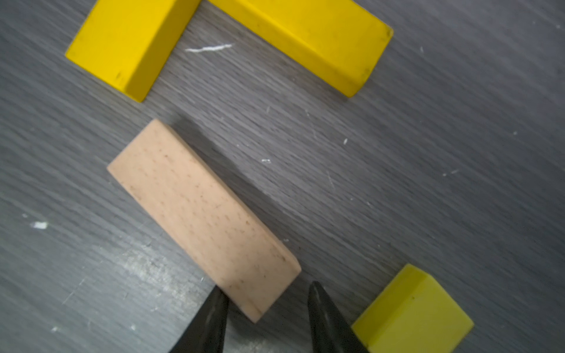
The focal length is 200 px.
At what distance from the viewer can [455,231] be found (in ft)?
0.331

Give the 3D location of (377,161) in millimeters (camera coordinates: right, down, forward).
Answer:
(54, -8, 101)

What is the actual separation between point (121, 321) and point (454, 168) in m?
0.182

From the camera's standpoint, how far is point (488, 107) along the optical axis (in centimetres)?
10.4

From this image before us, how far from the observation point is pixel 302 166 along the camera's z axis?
0.328 feet

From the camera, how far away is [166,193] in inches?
3.28

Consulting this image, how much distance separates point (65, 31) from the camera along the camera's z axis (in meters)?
0.099

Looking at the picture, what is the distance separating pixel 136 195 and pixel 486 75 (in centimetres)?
18.1

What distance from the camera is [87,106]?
0.321 feet

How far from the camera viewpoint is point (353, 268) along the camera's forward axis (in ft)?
0.325

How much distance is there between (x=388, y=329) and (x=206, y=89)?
0.432 ft

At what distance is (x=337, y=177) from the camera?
100mm

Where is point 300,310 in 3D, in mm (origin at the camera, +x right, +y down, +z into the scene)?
(14, 61, 98)

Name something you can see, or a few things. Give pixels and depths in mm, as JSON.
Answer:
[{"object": "tan block", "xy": [202, 214], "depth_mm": 84}, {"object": "short yellow block", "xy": [413, 312], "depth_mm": 84}]

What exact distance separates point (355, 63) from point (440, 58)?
0.185 feet
